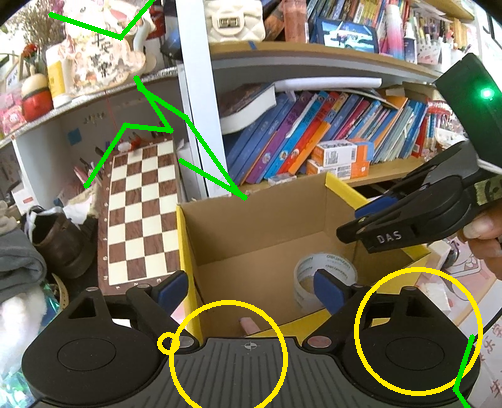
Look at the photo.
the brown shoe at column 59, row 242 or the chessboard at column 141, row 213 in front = brown shoe
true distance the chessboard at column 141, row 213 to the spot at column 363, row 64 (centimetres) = 59.4
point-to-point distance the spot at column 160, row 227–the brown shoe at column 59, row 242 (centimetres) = 16.4
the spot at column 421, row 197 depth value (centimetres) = 11.7
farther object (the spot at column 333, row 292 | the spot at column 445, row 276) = spot at column 445, row 276
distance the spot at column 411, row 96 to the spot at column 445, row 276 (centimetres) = 61.8
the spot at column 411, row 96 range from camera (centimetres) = 57.2
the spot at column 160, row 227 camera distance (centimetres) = 32.9
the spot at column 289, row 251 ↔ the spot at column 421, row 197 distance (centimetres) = 27.9
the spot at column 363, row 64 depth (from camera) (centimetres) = 44.3
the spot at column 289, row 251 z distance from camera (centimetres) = 38.3
